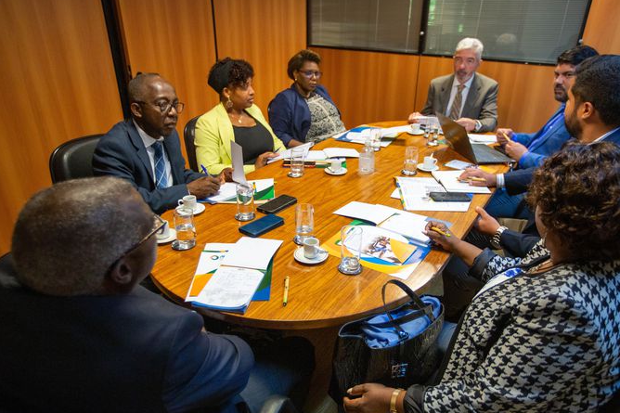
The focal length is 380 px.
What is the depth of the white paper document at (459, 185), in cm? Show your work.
Edge pixels: (431, 172), (490, 191)
Real size ≈ 33.9 cm
Apparent size = √((490 − 431)² + (191 − 172)²) = 62 px
Distance from the camera = focal length × real size / apparent size = 380 × 33.9 / 62 = 207.8 cm
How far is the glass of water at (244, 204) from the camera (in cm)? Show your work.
Edge pixels: (246, 182), (246, 221)
Real size ≈ 17.2 cm
Apparent size = 221 − 182 = 39 px
Distance from the camera = focal length × real size / apparent size = 380 × 17.2 / 39 = 167.6 cm
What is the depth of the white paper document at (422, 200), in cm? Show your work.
Edge pixels: (399, 197), (471, 198)
Real size ≈ 36.1 cm
Apparent size = √((471 − 399)² + (198 − 197)²) = 72 px
Distance from the camera = focal length × real size / apparent size = 380 × 36.1 / 72 = 190.5 cm
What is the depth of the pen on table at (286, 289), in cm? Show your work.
Edge pixels: (287, 276), (284, 306)
Real size ≈ 9.7 cm
Apparent size = √((287 − 284)² + (306 − 276)²) = 30 px
Distance from the camera = focal length × real size / apparent size = 380 × 9.7 / 30 = 122.9 cm
